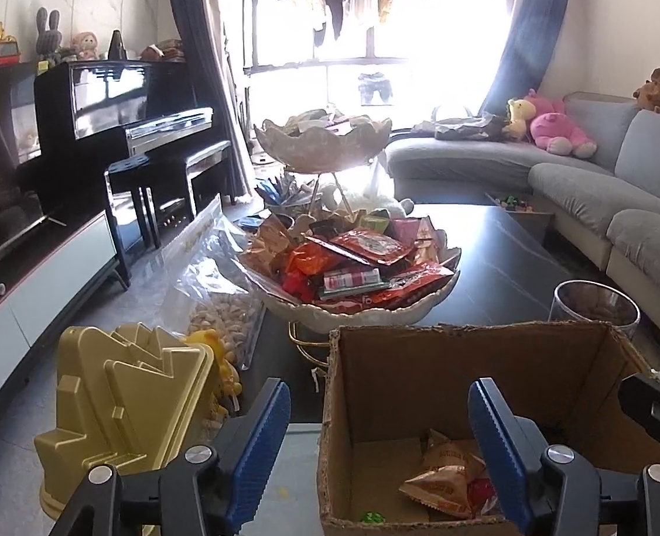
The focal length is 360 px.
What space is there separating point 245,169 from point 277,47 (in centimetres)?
204.5

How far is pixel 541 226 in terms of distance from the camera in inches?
57.29

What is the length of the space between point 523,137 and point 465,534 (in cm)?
246.4

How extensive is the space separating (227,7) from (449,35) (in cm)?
236.7

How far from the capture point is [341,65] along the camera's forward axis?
3.540 m

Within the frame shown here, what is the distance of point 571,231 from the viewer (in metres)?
1.282

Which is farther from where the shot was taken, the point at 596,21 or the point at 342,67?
the point at 342,67

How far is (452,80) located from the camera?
3.301 metres

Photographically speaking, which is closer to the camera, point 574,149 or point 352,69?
point 574,149

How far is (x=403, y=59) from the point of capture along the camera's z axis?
342.9cm

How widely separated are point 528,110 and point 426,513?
2.538 m

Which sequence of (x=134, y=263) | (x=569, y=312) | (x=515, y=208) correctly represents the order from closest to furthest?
(x=569, y=312) → (x=515, y=208) → (x=134, y=263)

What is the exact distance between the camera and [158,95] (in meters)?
2.045

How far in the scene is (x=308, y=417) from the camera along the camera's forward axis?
371mm

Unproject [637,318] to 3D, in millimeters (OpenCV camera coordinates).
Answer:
(287, 43, 245)

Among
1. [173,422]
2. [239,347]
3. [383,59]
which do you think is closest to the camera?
[173,422]

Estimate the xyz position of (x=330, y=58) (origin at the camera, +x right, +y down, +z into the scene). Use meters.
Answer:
(-0.070, -2.324, 3.527)

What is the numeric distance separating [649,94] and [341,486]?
2.311m

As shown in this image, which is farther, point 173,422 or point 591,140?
point 591,140

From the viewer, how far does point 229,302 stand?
1.519ft

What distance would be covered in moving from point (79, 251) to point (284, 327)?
115.8cm

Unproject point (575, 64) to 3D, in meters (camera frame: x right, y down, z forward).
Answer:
(1.827, -1.664, 1.996)

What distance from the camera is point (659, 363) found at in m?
0.784
